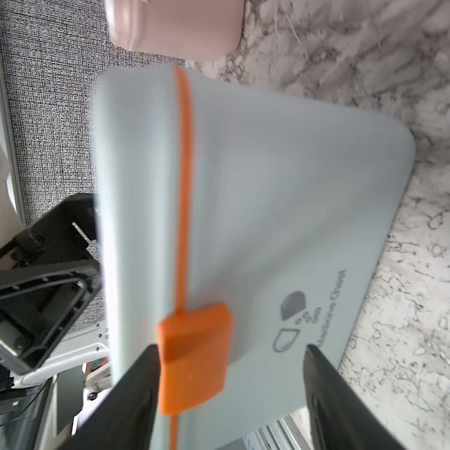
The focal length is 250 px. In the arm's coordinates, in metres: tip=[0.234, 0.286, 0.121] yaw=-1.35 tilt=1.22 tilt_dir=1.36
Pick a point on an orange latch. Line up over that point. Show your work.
Orange latch: pixel (193, 351)
Spot straight below the gripper: (421, 315)
Offset right in the image ≈ -0.005 m
Offset up in the image ≈ 0.004 m
Image right, in the arm's axes = (cos(yaw), sin(yaw)) = (cos(-1.35), sin(-1.35)) = (0.219, -0.976)
Image up, in the arm's axes = (-sin(yaw), cos(yaw)) = (0.976, 0.219)
Move = offset right × image right + offset up × image up = -0.005 × (0.219, -0.976) + 0.004 × (0.976, 0.219) = (0.003, 0.006) m
Goal = tip + move = (0.234, 0.286) + (0.003, 0.006) = (0.237, 0.292) m
Distance to move = √(0.003² + 0.006²) = 0.007 m
Already lined up (within 0.02 m)? 0.007 < 0.02, so yes
